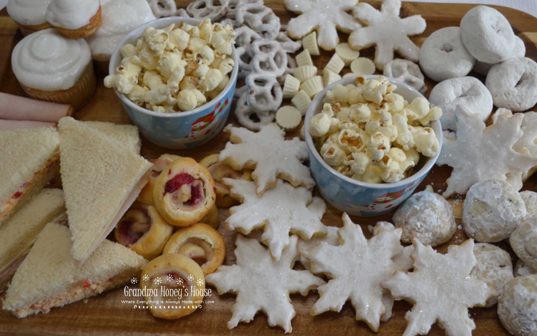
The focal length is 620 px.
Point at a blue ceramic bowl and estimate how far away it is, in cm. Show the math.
Pixel: (358, 190)
Opposite edges: (347, 78), (371, 214)
Size in pixels = √((371 − 347)² + (214 − 78)²) = 138 px
True size ≈ 11.1 cm
Depth = focal length × true size / size in pixels = 620 × 11.1 / 138 = 49.9 cm
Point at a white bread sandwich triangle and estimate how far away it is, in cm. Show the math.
Pixel: (95, 183)
Opposite edges: (89, 255), (94, 128)
Size in pixels = √((94 − 89)² + (255 − 128)²) = 127 px
True size ≈ 10.4 cm
Depth = focal length × true size / size in pixels = 620 × 10.4 / 127 = 50.8 cm
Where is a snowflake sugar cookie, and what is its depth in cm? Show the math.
Pixel: (355, 271)
Opposite edges: (338, 311), (382, 230)
Size in pixels = √((382 − 338)² + (311 − 230)²) = 92 px
True size ≈ 7.2 cm
Depth = focal length × true size / size in pixels = 620 × 7.2 / 92 = 48.5 cm
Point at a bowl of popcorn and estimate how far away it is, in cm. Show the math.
Pixel: (370, 143)
Opposite edges: (337, 208), (402, 81)
Size in pixels = √((402 − 337)² + (208 − 81)²) = 143 px
True size ≈ 11.1 cm
Depth = focal length × true size / size in pixels = 620 × 11.1 / 143 = 48.1 cm
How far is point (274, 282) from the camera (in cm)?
48.7
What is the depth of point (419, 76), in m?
0.584
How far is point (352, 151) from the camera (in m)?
0.474
